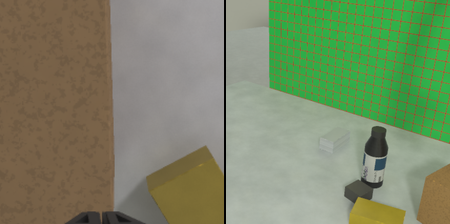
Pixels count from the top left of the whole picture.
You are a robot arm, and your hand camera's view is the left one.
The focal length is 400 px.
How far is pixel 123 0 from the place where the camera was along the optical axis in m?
0.283

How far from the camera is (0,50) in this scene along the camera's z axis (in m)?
0.196

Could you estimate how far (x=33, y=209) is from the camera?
219 millimetres

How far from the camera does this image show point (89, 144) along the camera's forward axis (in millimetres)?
209

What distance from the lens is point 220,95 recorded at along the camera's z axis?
0.985ft

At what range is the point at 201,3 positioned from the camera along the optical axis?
28.3 centimetres
